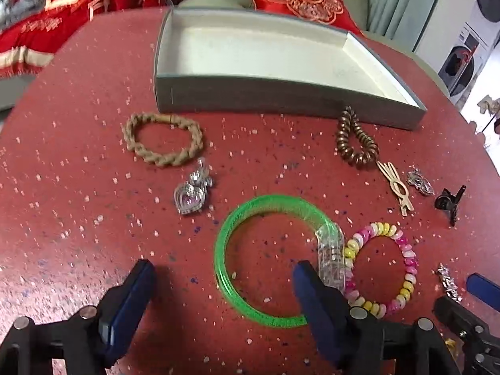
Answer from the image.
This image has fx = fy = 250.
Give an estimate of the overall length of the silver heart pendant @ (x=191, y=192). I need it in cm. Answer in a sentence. The longest visible dimension of the silver heart pendant @ (x=191, y=192) is 3.0 cm.
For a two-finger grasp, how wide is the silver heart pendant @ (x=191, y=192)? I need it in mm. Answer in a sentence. Side to side, the width of the silver heart pendant @ (x=191, y=192) is about 17 mm.
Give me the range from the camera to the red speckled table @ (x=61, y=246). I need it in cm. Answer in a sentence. The red speckled table @ (x=61, y=246) appears at a camera distance of 12.4 cm.
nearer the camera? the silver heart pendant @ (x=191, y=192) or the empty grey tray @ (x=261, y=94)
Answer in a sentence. Between the empty grey tray @ (x=261, y=94) and the silver heart pendant @ (x=191, y=192), the nearer to the camera turns out to be the silver heart pendant.
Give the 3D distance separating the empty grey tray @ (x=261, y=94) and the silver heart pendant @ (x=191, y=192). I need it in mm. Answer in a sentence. Between the empty grey tray @ (x=261, y=94) and the silver heart pendant @ (x=191, y=192), the distance is 98 mm.
